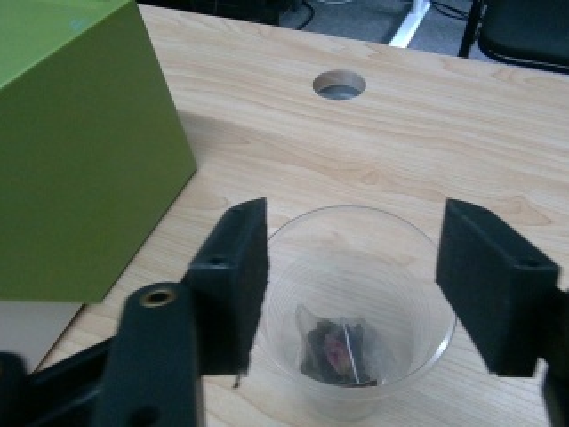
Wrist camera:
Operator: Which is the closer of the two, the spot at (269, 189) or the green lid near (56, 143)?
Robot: The green lid near (56, 143)
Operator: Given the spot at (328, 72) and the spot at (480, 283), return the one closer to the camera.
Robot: The spot at (480, 283)
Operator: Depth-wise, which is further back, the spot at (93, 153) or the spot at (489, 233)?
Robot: The spot at (93, 153)
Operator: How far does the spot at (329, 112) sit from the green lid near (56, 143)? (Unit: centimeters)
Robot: 21.6 centimetres
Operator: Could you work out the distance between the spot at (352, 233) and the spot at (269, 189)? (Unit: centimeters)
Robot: 13.7 centimetres
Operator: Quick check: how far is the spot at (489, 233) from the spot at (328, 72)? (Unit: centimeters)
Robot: 33.3 centimetres
